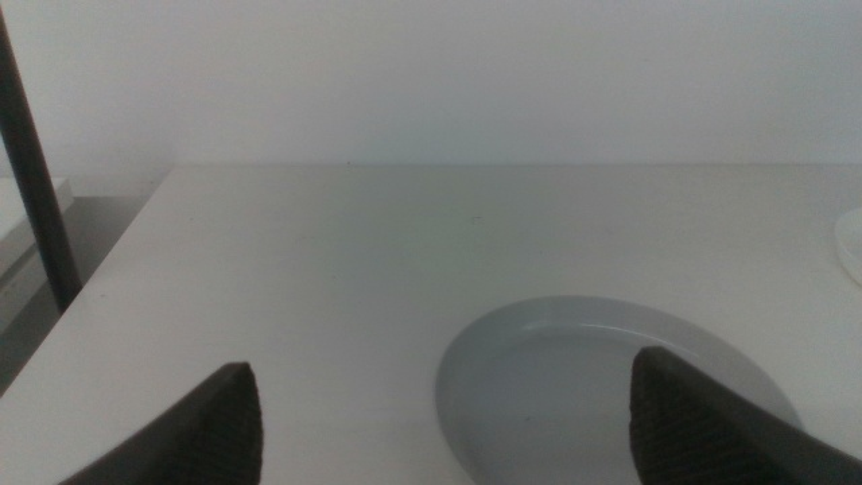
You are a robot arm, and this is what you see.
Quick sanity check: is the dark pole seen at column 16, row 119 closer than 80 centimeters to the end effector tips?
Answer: yes
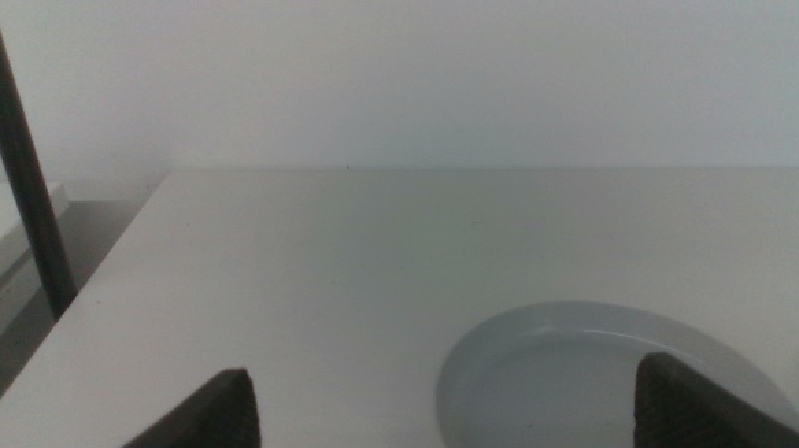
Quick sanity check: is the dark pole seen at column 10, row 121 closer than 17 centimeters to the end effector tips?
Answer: no
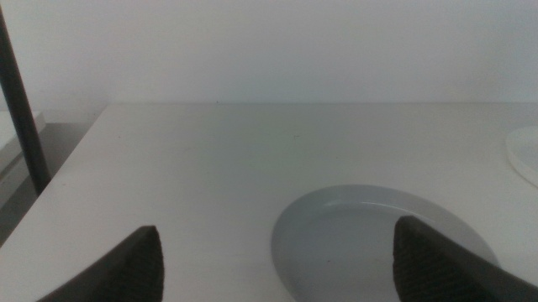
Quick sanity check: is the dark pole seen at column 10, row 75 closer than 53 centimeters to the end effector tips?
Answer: yes
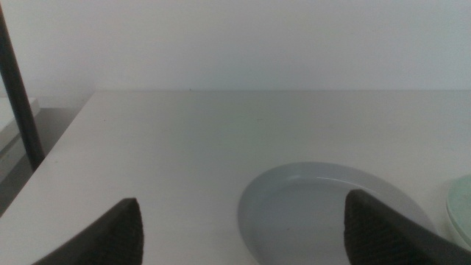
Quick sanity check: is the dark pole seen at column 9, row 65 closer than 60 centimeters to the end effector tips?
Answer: yes
